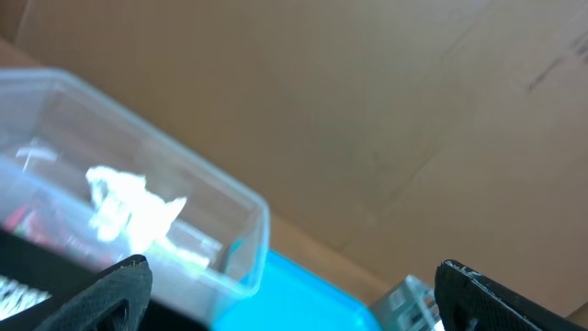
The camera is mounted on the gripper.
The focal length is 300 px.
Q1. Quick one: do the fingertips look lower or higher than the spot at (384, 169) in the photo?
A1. lower

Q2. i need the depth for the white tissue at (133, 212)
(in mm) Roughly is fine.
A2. 331

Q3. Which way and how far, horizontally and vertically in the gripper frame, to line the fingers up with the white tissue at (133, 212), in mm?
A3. 181 left and 120 down

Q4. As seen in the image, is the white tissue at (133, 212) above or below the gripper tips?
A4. above

